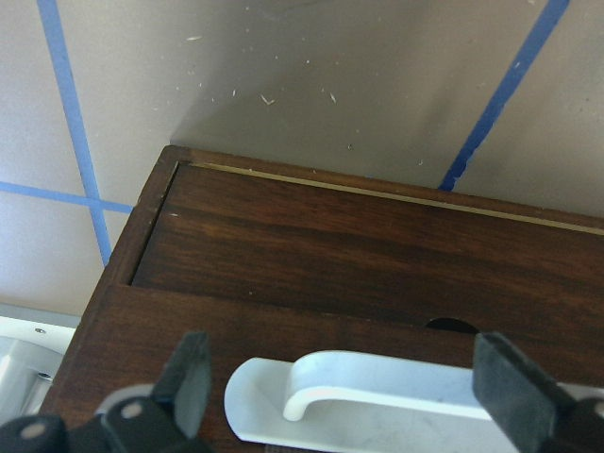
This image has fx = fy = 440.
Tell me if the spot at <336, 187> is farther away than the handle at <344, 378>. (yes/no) yes
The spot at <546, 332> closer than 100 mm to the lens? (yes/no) no
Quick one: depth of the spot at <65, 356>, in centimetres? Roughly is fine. It's about 18 cm away.
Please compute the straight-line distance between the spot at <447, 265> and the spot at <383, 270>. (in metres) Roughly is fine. About 0.04 m.
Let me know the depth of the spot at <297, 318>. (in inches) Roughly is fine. Estimated at 8 in.
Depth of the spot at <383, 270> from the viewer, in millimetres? Looks like 237 mm.
